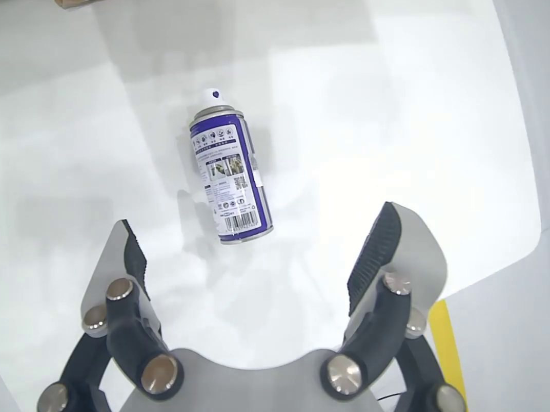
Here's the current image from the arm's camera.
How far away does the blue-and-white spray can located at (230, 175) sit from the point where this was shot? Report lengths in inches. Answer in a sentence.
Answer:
In camera coordinates, the blue-and-white spray can located at (230, 175) has a depth of 6.7 inches.
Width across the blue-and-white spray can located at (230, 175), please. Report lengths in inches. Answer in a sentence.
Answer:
The real-world width of the blue-and-white spray can located at (230, 175) is close to 1.6 inches.
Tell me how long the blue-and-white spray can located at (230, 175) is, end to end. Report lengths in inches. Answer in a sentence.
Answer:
At full length, the blue-and-white spray can located at (230, 175) measures close to 3.9 inches.
